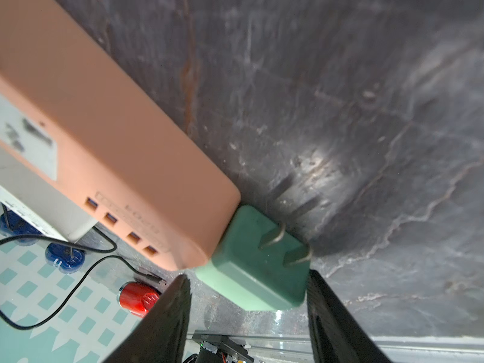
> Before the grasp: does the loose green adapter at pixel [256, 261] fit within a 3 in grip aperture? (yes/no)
Yes
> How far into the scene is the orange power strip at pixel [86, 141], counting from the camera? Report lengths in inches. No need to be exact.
It's about 3 in away.
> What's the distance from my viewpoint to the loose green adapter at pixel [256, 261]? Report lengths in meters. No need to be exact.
About 0.08 m.
